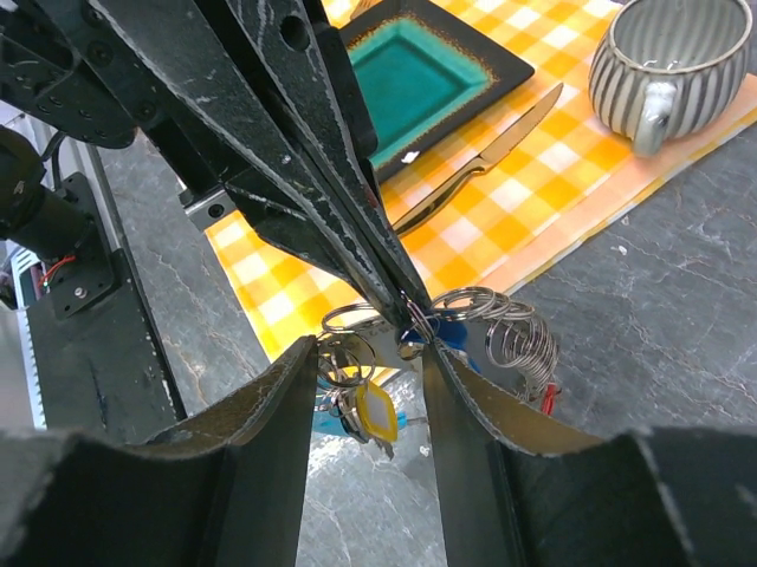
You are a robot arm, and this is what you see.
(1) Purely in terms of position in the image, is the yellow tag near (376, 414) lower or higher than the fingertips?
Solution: lower
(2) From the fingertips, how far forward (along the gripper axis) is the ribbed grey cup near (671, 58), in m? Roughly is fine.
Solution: approx. 0.27 m
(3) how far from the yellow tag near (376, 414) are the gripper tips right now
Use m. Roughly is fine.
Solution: approx. 0.04 m
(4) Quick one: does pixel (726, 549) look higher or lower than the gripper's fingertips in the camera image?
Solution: lower
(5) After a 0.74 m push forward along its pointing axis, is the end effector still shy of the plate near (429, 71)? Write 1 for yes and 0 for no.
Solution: 0
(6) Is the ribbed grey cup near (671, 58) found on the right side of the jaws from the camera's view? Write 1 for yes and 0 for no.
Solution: 1
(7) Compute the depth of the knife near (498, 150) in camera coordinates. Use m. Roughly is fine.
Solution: approx. 0.40 m
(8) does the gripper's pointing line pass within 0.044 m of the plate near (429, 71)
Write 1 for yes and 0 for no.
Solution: 0
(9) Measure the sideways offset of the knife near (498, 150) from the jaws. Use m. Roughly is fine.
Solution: right 0.11 m
